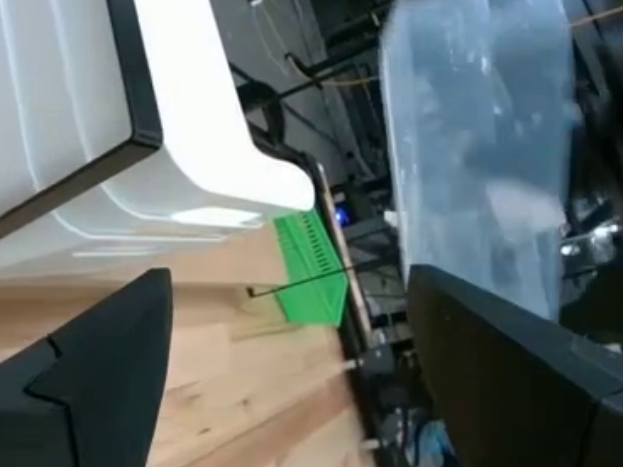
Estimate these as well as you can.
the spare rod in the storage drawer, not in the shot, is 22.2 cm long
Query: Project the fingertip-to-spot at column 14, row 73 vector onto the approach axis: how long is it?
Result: 78 mm forward.
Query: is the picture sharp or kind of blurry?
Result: a bit soft and blurry
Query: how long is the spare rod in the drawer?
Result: the spare rod is 22.2 cm long.
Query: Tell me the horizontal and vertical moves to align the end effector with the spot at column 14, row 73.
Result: Shift it 81 mm left and 33 mm up.
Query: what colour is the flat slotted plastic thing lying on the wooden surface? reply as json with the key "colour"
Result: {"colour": "green"}
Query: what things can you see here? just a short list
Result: gripper fingers, wooden tabletop, slotted plastic piece, glossy rounded object, clear plastic container, cables
